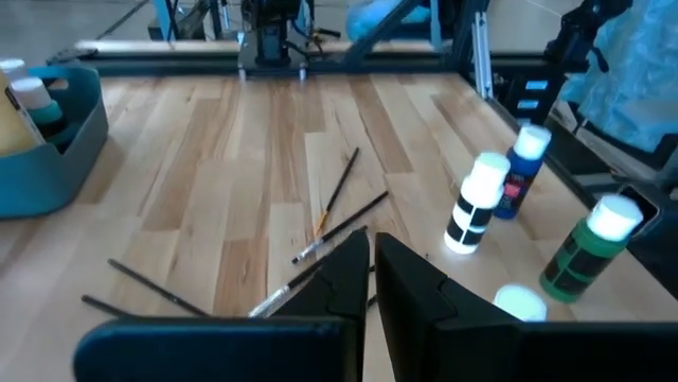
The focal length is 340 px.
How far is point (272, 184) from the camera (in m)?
0.397
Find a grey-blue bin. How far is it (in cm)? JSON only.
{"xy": [43, 174], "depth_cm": 31.7}
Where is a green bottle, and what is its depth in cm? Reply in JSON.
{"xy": [596, 240], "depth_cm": 25.1}
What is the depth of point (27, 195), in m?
0.319
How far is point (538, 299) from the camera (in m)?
0.182
